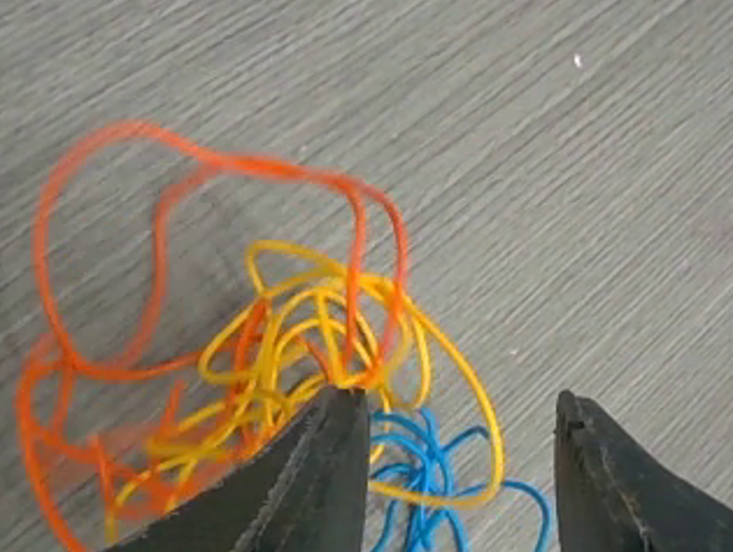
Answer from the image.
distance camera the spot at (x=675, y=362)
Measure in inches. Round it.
approximately 11 inches
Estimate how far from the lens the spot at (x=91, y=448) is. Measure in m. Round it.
approximately 0.22 meters
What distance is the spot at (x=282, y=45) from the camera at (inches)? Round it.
approximately 10 inches
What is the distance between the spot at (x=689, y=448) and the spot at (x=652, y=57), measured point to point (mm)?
approximately 126 millimeters
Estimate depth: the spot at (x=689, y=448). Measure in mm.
approximately 280 millimeters
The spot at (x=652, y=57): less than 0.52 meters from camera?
yes
